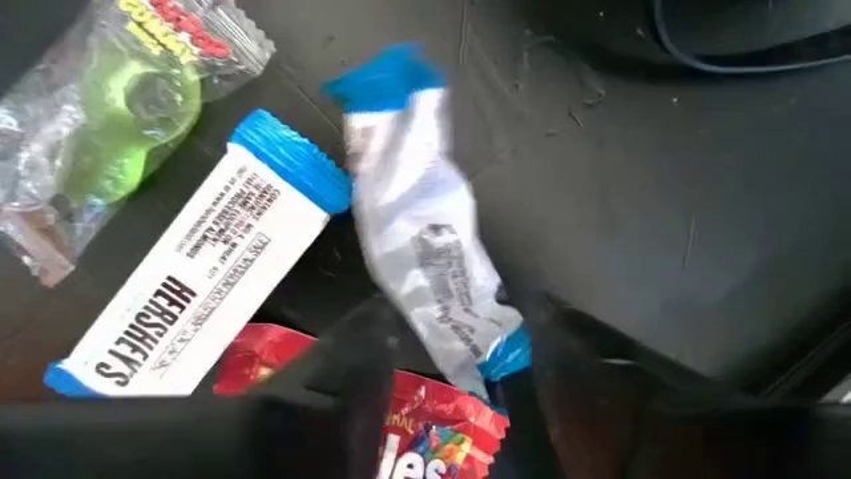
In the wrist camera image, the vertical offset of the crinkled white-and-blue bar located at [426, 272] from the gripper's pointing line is 1.3 cm up.
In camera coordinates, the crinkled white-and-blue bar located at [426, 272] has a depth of 10.0 cm.
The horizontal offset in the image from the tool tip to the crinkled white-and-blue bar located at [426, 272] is 1.0 cm left.
